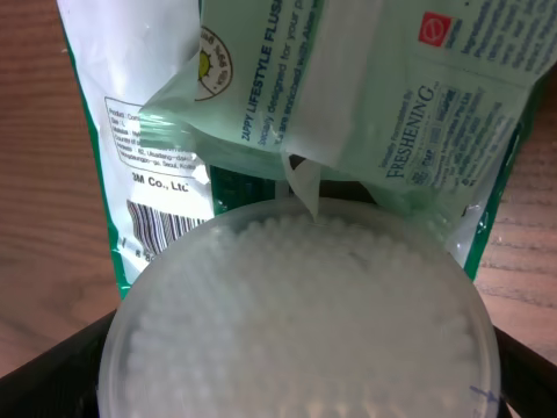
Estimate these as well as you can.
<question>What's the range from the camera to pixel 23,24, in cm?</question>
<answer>12.9 centimeters</answer>
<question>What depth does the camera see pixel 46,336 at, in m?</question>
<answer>0.243 meters</answer>
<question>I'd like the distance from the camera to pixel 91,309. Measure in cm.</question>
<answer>21.0 centimeters</answer>
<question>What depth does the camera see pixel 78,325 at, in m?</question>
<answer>0.223 meters</answer>
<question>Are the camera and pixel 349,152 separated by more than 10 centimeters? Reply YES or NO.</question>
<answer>NO</answer>
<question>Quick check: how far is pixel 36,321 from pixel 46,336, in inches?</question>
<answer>0.5 inches</answer>
